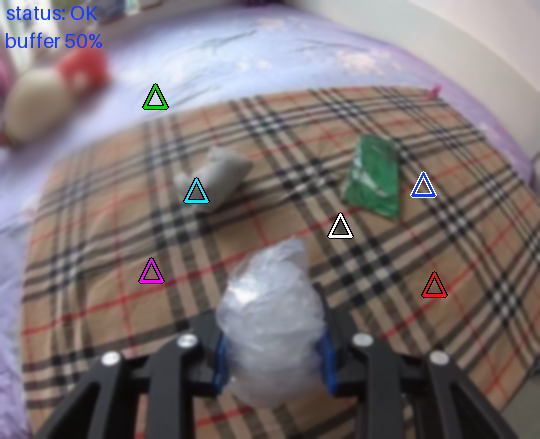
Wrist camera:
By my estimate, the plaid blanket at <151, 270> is 156 millimeters from the camera.
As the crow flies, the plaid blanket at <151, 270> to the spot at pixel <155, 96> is 773 millimeters.
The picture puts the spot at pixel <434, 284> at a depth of 149 millimeters.
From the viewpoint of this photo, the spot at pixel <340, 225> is 177 millimeters away.
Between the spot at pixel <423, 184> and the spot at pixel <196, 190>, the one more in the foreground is the spot at pixel <196, 190>.
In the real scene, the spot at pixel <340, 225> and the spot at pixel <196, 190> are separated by 102 millimeters, point to point.
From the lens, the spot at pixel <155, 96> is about 718 millimeters away.
